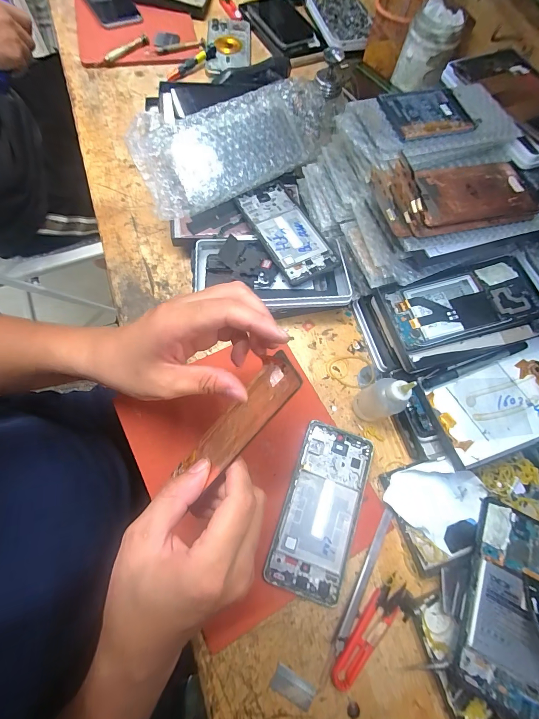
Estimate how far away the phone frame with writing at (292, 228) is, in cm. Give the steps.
Edges: (258, 187), (317, 276)
Actual size: about 13.7 cm
Size in the image = sqrt((317 - 258)^2 + (276 - 187)^2) = 107 px
Focal length: about 320 px
Depth = focal length * actual size / size in the image = 320 * 13.7 / 107 = 41.0 cm
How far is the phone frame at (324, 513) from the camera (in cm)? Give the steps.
Edges: (347, 432), (297, 596)
Actual size: about 17.3 cm
Size in the image = sqrt((347 - 297)^2 + (596 - 432)^2) = 171 px
Depth = focal length * actual size / size in the image = 320 * 17.3 / 171 = 32.4 cm
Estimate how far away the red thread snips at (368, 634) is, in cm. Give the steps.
Edges: (404, 583), (336, 689)
Actual size: about 11.6 cm
Size in the image = sqrt((404 - 336)^2 + (689 - 583)^2) = 126 px
Depth = focal length * actual size / size in the image = 320 * 11.6 / 126 = 29.5 cm
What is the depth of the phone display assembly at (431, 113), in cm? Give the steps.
Edges: (377, 99), (474, 125)
Actual size: about 10.2 cm
Size in the image = sqrt((474 - 377)^2 + (125 - 99)^2) = 100 px
Depth = focal length * actual size / size in the image = 320 * 10.2 / 100 = 32.6 cm
